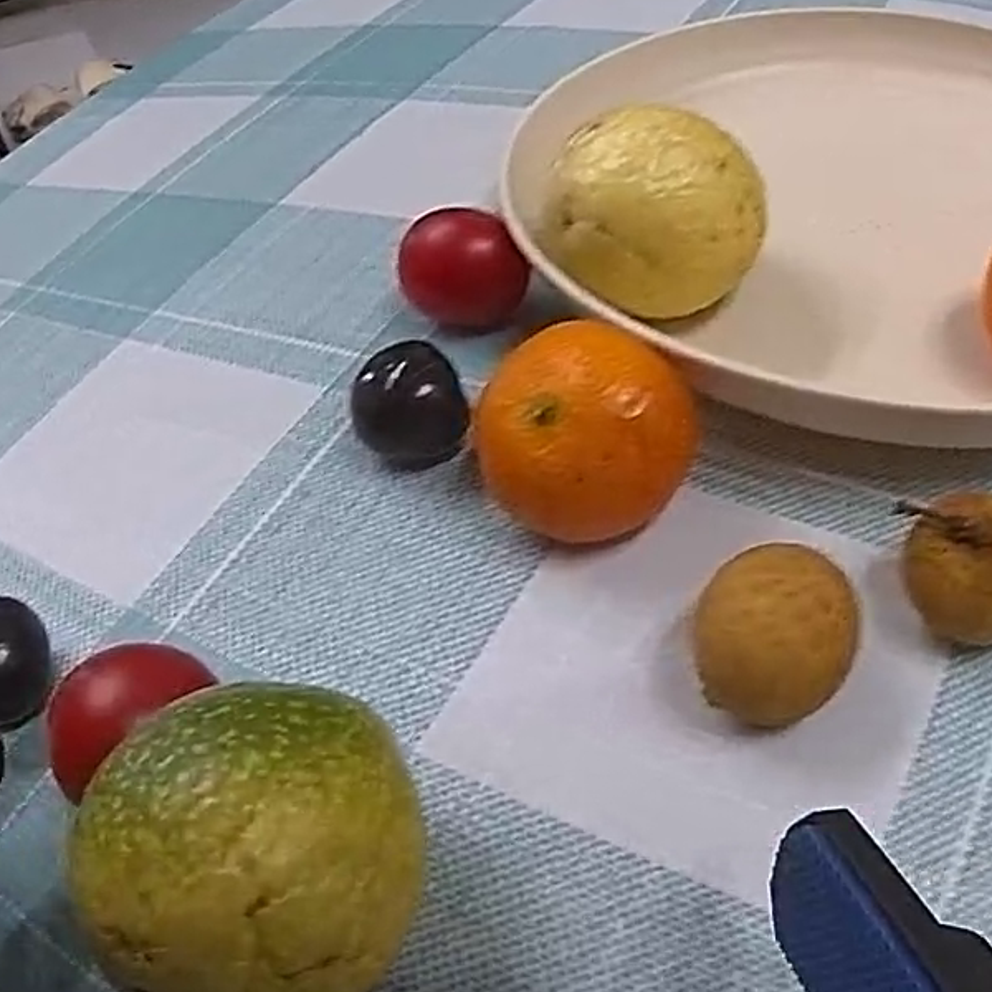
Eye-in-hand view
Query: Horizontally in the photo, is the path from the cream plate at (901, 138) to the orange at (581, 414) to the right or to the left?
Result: Left
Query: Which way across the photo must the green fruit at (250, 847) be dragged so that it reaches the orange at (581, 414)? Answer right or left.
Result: Right
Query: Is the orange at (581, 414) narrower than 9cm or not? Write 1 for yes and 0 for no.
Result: 1
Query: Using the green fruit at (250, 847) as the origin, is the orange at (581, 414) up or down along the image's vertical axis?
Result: Up
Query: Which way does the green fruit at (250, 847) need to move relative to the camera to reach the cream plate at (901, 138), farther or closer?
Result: Farther
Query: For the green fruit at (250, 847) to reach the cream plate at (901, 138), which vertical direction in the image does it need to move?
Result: Up
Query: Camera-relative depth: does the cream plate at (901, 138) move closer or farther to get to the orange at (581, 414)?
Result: Closer
